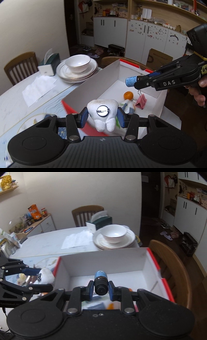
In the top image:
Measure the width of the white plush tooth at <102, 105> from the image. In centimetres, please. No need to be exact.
The white plush tooth at <102, 105>: about 4 centimetres.

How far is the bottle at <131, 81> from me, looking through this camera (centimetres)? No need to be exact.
22 centimetres or so.

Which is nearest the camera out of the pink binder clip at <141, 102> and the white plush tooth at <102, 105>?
The white plush tooth is nearer.

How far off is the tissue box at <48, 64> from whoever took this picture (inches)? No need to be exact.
Approximately 17 inches.

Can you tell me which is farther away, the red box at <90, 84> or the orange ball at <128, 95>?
The more distant is the orange ball.

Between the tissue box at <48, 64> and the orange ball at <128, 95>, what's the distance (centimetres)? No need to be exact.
I get 40 centimetres.

